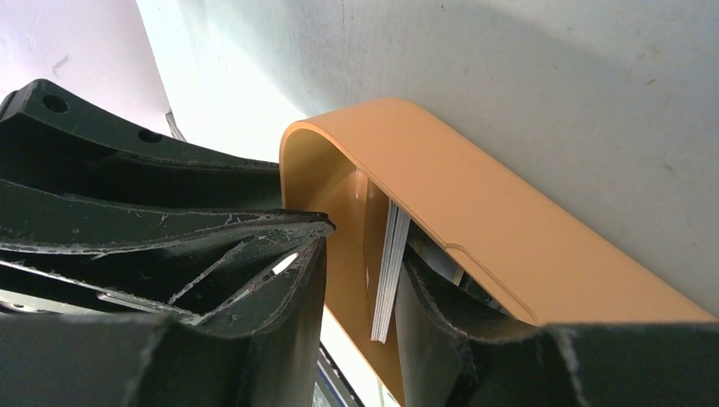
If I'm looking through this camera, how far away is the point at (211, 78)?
The camera is 13.3 in from the point at (211, 78).
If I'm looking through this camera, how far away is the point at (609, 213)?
The camera is 3.7 in from the point at (609, 213).
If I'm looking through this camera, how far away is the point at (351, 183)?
The camera is 6.8 in from the point at (351, 183).
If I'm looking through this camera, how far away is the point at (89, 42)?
The camera is 20.3 in from the point at (89, 42).
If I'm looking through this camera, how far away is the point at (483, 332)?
The camera is 2.4 in from the point at (483, 332).
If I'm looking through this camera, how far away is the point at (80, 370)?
The camera is 1.2 in from the point at (80, 370).
